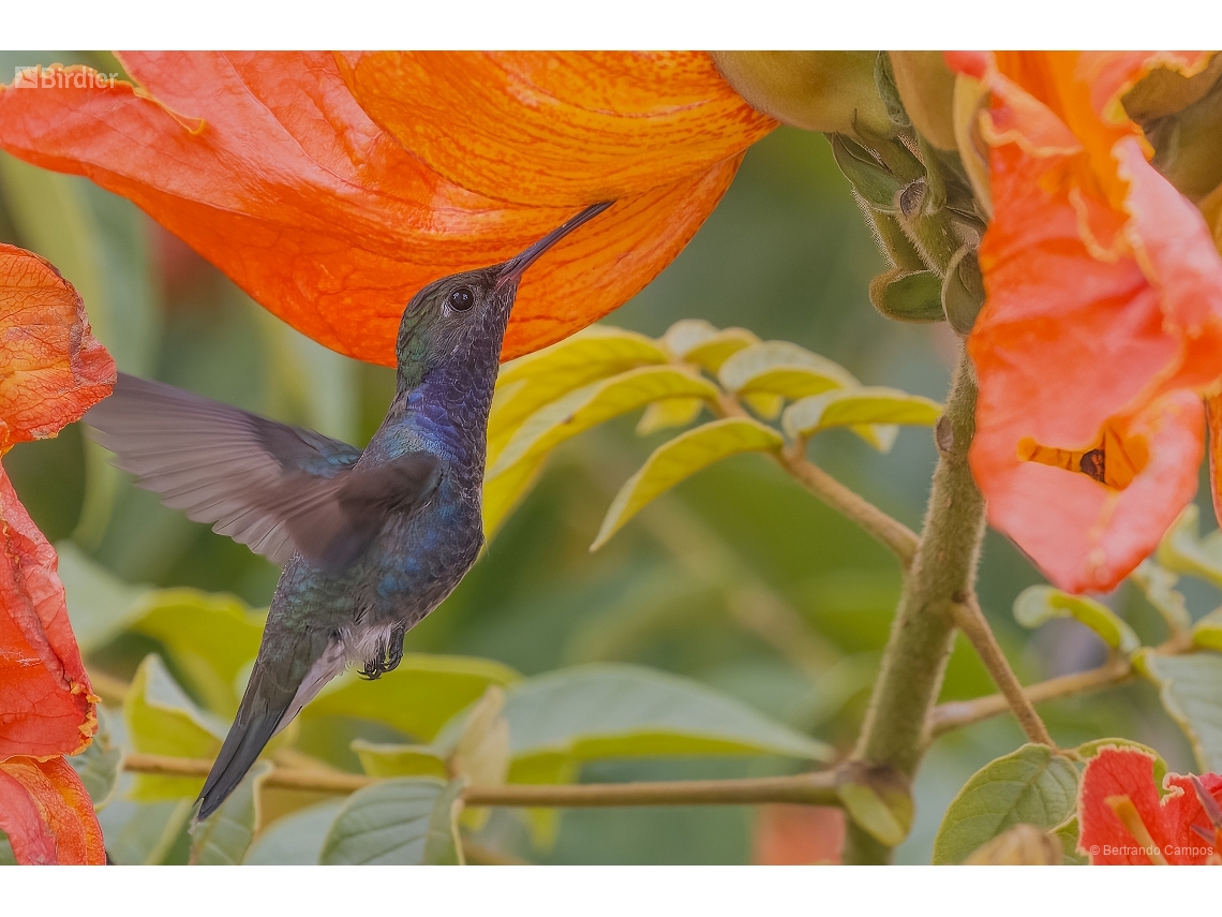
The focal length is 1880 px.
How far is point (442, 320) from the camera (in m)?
0.248
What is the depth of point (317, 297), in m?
0.247
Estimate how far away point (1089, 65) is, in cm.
20.4
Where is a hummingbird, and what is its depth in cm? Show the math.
Position in the image: (334, 500)
Edge pixels: (198, 818), (604, 202)
Apparent size = √((604 − 198)² + (818 − 202)²) = 738 px
True size ≈ 9.8 cm
Distance = focal length × true size / apparent size = 1880 × 9.8 / 738 = 25.0 cm
